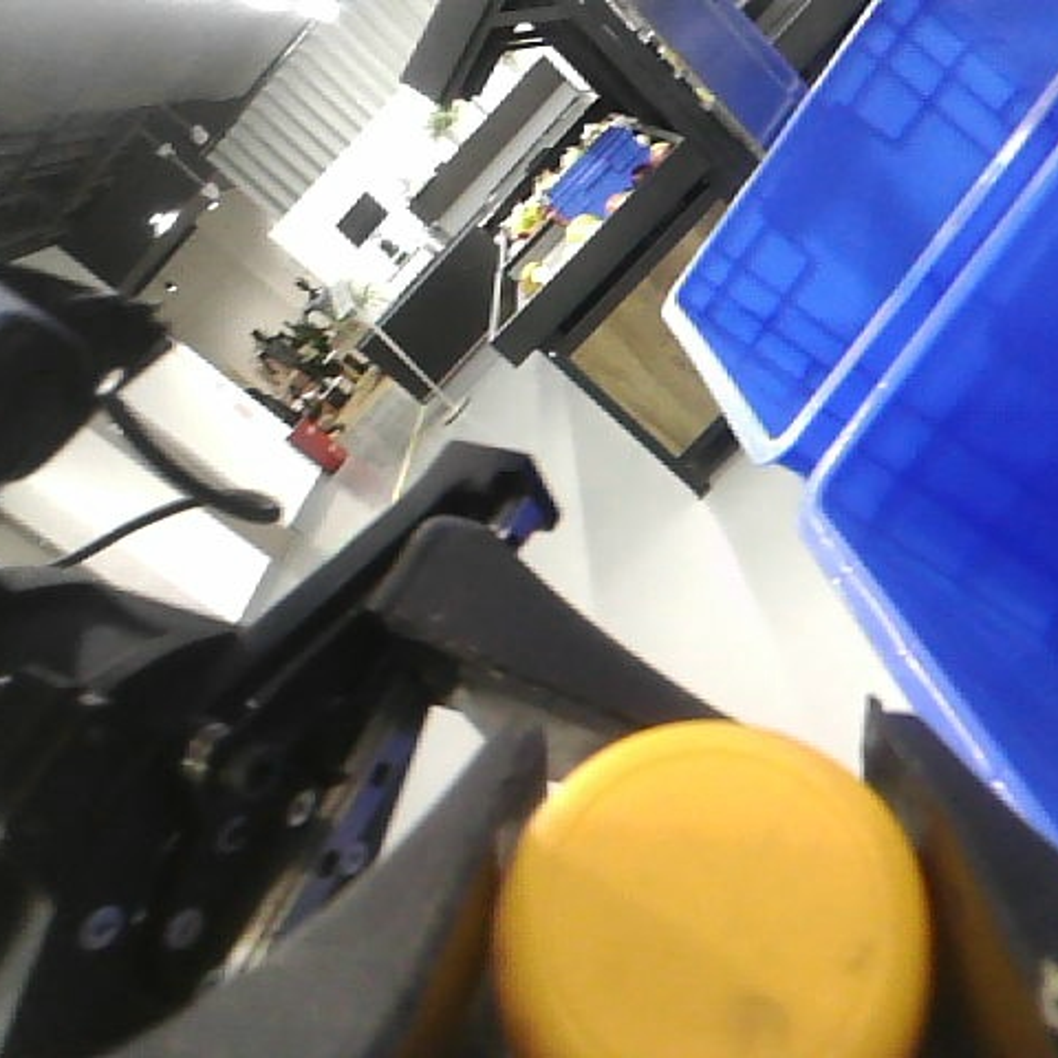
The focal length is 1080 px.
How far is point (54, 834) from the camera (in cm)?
13.7
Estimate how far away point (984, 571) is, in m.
0.495
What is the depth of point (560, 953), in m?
0.085
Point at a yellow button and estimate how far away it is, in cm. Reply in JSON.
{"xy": [715, 898], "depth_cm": 9.0}
